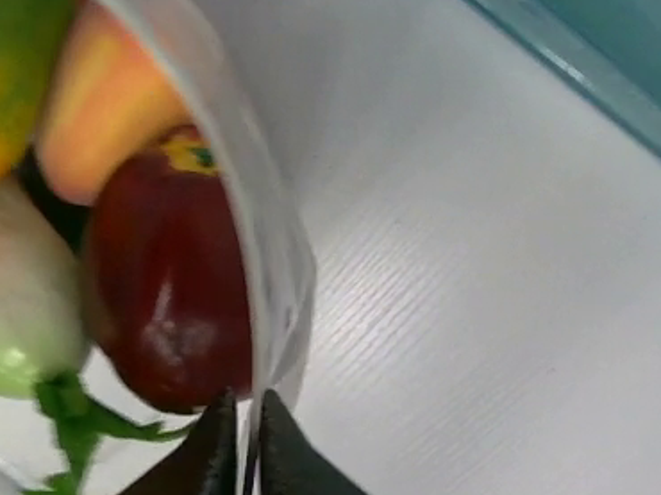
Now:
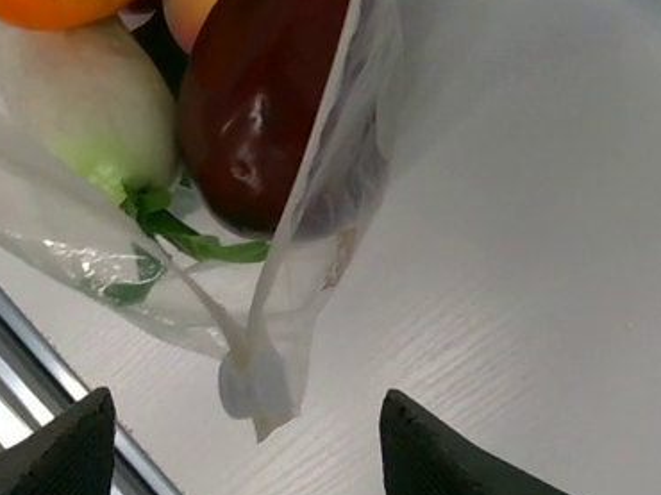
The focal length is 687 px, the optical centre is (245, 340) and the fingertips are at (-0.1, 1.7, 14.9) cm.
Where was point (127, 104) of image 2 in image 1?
[24, 298]
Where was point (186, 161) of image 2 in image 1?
[98, 343]
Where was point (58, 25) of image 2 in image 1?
out of view
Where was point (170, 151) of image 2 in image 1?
[79, 330]
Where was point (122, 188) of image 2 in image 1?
[35, 385]
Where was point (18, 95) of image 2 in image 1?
out of view
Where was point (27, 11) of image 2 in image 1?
out of view
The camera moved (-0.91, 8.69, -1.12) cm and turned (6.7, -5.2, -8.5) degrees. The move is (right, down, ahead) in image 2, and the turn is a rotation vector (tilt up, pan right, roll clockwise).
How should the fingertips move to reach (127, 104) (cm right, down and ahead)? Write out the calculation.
In image 1: (24, 298)
Lens distortion: small
With the camera's turn undone = (24, 298) rotated by (-6.7, 5.2, 8.5) degrees = (94, 351)
Parallax in y = 351 - 104 = 247 px
Pixels from centre = 351 - 340 = 11 px
Depth = (focal length * move down - pixels from centre * move ahead) / parallax = (687 * 8.69 - 11 * (-1.12)) / 247 = (5970.03 - (-12.32)) / 247 = 5982.35 / 247 = 24.2 cm
Right of the camera = (x - centre x) * depth / focal length = (127 - 245) * 24.2 / 687 = -4.2 cm
Down from the camera = (y - centre y) * depth / focal length = (104 - 340) * 24.2 / 687 = -8.3 cm
Offset = (right, down, depth) - fingertips = (-4.2, -8.3, 24.2) - (-0.1, 1.7, 14.9) = (-4.1, -10.0, 9.3) cm
Between the fingers? no
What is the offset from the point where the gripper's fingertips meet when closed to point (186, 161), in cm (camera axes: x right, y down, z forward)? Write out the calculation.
In image 1: (98, 343)
Lens distortion: small
With the camera's turn undone = (98, 343) rotated by (-6.7, 5.2, 8.5) degrees = (157, 406)
Parallax in y = 406 - 161 = 245 px
Pixels from centre = 406 - 340 = 66 px
Depth = (focal length * move down - pixels from centre * move ahead) / parallax = (687 * 8.69 - 66 * (-1.12)) / 245 = (5970.03 - (-73.92)) / 245 = 6043.95 / 245 = 24.7 cm
Right of the camera = (x - centre x) * depth / focal length = (186 - 245) * 24.7 / 687 = -2.1 cm
Down from the camera = (y - centre y) * depth / focal length = (161 - 340) * 24.7 / 687 = -6.4 cm
Offset = (right, down, depth) - fingertips = (-2.1, -6.4, 24.7) - (-0.1, 1.7, 14.9) = (-2.0, -8.1, 9.8) cm
Between the fingers? no
